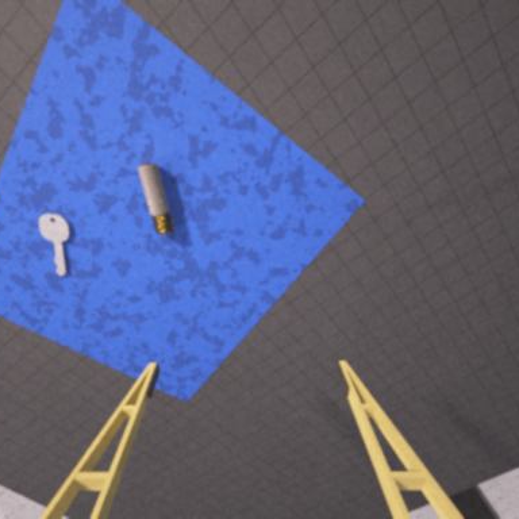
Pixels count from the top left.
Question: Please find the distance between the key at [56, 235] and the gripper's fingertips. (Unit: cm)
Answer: 18.3

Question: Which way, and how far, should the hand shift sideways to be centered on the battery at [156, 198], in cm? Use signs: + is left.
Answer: 6.5

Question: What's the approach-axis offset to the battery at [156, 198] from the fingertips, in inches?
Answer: 3.5

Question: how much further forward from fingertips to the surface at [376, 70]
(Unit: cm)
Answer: 10.7

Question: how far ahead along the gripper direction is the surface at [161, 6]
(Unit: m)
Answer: 0.103

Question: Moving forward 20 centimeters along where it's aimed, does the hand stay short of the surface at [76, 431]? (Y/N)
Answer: N

